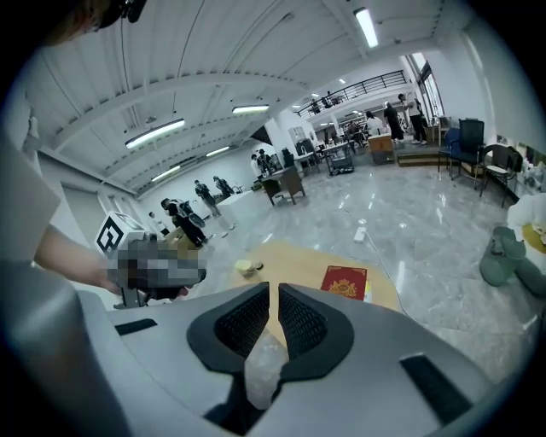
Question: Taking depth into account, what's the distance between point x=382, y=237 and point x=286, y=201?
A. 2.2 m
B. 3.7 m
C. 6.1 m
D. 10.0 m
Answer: A. 2.2 m

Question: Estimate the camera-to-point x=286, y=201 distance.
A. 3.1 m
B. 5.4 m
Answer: A. 3.1 m

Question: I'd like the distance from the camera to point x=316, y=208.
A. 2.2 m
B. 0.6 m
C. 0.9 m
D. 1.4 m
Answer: A. 2.2 m

